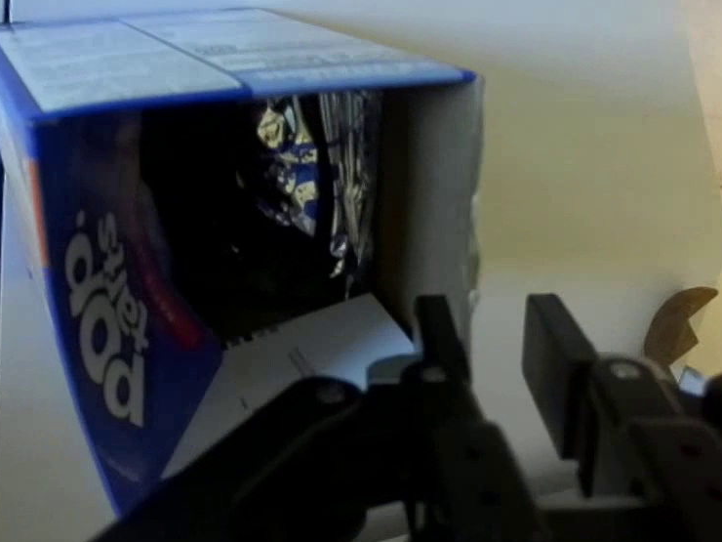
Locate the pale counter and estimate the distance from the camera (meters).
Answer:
(595,153), 0.382 meters

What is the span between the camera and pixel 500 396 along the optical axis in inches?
16.77

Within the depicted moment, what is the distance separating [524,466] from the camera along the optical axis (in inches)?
18.48

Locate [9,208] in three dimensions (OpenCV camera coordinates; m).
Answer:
(-0.120, -0.021, 0.245)

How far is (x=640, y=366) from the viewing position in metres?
0.13

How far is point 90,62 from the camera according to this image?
160mm

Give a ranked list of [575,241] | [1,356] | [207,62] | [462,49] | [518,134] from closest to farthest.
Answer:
[207,62] → [1,356] → [462,49] → [518,134] → [575,241]

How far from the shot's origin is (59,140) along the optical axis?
0.411 feet

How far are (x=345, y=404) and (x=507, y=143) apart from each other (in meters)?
0.26

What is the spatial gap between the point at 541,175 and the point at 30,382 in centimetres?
25.5

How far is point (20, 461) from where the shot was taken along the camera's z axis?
0.932ft

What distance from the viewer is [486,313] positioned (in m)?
0.39

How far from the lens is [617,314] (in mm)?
450

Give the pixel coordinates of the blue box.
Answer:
(323, 61)

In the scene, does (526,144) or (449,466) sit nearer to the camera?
(449,466)

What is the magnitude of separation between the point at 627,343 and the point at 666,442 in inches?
15.46

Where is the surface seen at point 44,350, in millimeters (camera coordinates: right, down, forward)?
(-120, 30, 273)

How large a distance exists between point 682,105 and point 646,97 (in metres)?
0.03

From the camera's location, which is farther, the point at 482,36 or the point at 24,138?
the point at 482,36
